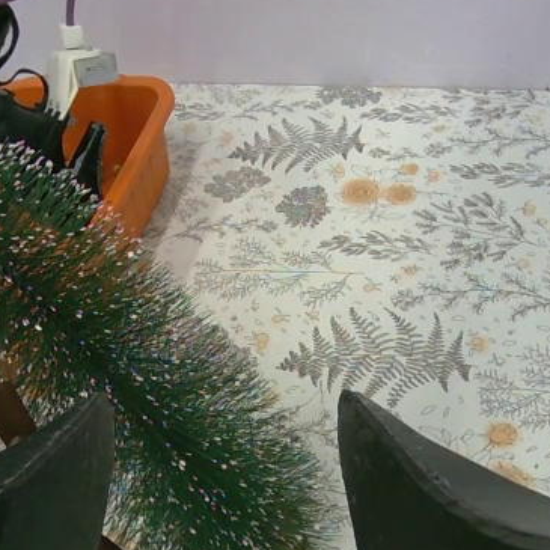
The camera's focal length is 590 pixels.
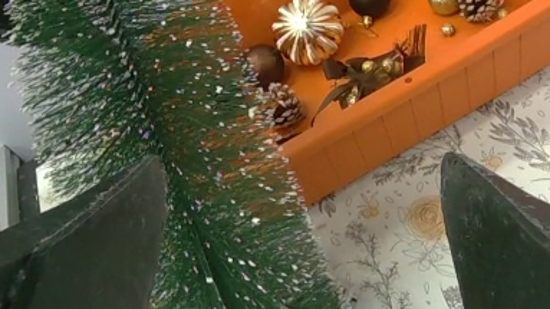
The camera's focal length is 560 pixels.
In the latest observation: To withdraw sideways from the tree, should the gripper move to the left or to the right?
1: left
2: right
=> 2: right
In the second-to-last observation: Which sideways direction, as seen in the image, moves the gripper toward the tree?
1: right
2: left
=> 2: left
